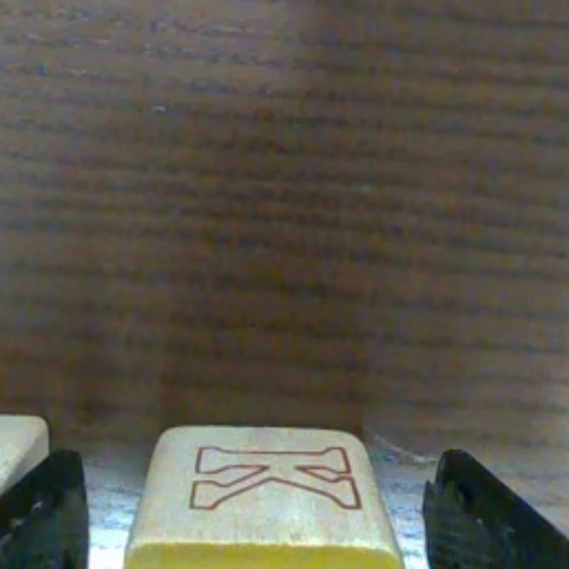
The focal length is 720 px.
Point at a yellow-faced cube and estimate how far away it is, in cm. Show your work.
Location: (262, 547)
Edge pixels: (133, 532), (392, 532)
Size in the image = 392 − 133 = 259 px
Real size ≈ 2.8 cm
Depth = focal length × real size ÷ size in the image = 720 × 2.8 ÷ 259 = 7.8 cm
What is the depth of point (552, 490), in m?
0.106
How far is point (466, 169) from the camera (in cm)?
9.9
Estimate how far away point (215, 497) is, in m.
0.082
